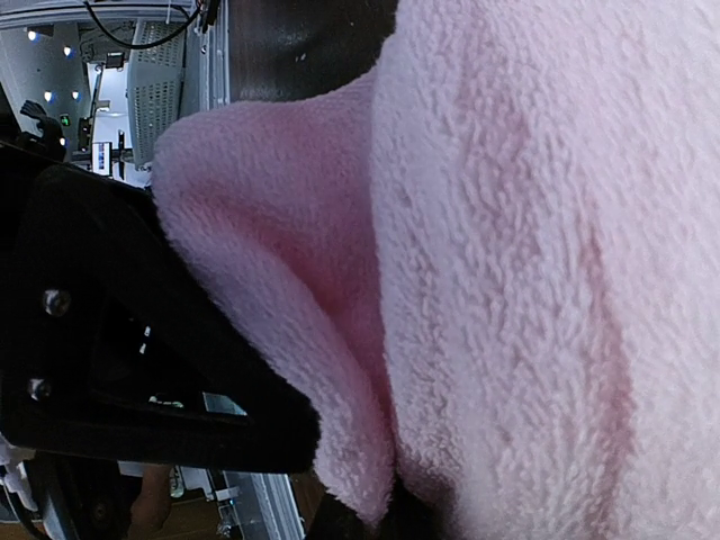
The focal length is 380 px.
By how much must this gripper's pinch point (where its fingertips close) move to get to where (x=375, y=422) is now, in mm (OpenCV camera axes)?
(0, -24, -20)

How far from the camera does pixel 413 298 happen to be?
2.70 inches

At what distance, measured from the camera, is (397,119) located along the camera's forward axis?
0.223 feet

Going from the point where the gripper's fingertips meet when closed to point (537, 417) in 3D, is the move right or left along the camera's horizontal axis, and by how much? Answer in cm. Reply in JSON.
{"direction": "right", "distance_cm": 2.5}

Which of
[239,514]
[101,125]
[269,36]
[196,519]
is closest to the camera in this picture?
[269,36]

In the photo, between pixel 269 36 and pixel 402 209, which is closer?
pixel 402 209

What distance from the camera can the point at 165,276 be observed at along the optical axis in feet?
0.208

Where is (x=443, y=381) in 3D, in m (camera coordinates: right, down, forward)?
(0.014, 0.020, 0.065)

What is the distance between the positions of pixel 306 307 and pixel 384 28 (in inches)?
2.86

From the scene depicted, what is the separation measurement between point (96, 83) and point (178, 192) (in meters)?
4.205

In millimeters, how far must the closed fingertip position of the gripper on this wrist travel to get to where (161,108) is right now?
786

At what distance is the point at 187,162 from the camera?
0.232 ft

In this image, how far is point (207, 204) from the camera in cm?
7.1

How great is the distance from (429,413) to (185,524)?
2.590m

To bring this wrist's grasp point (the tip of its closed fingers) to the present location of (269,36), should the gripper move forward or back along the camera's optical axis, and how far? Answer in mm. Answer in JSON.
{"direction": "forward", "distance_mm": 71}

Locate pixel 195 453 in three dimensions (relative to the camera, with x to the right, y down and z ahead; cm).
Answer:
(-3.6, 3.9, 6.8)

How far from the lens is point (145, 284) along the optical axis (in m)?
0.062

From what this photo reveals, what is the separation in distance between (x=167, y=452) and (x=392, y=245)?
6.4 centimetres

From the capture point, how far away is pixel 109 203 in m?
0.061

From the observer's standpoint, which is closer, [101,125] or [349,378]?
[349,378]

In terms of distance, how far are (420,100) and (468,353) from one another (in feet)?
0.148

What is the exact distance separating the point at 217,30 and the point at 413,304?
1.170 feet

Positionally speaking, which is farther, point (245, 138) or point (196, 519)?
point (196, 519)

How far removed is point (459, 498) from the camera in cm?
6.4

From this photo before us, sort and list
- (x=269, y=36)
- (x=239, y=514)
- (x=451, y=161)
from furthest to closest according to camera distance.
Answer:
1. (x=239, y=514)
2. (x=269, y=36)
3. (x=451, y=161)

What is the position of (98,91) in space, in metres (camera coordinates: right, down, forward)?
(-2.617, -1.724, 2.827)

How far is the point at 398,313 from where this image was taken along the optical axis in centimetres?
7.1
